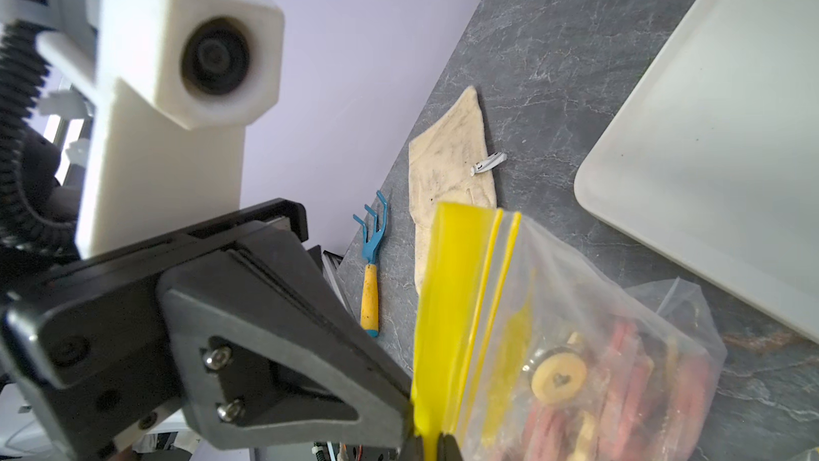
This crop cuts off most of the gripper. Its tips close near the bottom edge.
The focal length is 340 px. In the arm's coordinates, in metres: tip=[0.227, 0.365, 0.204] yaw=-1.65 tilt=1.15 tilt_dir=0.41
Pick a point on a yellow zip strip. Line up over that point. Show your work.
Yellow zip strip: at (818, 448)
Where the gripper would land: (651, 456)
Gap right in the picture ≈ 0.075 m
Gap up in the picture ≈ 0.004 m
Picture right, in the arm's axes = (cos(yaw), sin(yaw)) = (cos(-1.65), sin(-1.65)) = (-0.079, -0.997)
Picture up, in the arm's axes = (-sin(yaw), cos(yaw)) = (0.997, -0.079)
Move = gap right * picture right + gap up * picture up = 0.075 * (-0.079, -0.997) + 0.004 * (0.997, -0.079) = (-0.002, -0.075) m
Goal = tip + move = (0.227, 0.365) + (-0.002, -0.075) = (0.225, 0.290) m
Length of the move = sqrt((-0.002)^2 + (-0.075)^2) = 0.075 m
Lined up before the move (within 0.02 m)? 0.075 >= 0.02, so no
